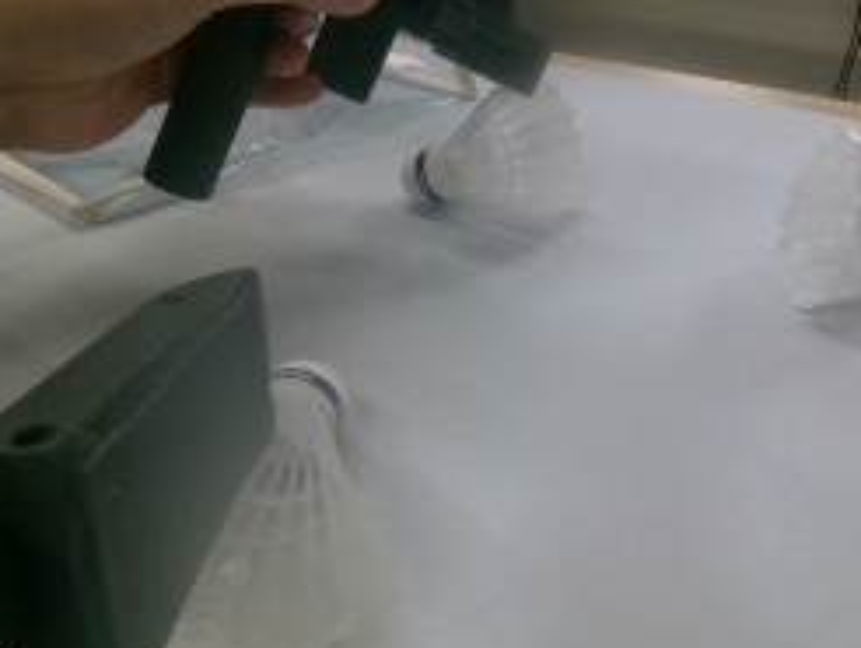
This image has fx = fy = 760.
Q1. Does the white feathered shuttlecock at (505, 162) measure less than 0.04 metres from side to side? Reply YES or NO.
A1. NO

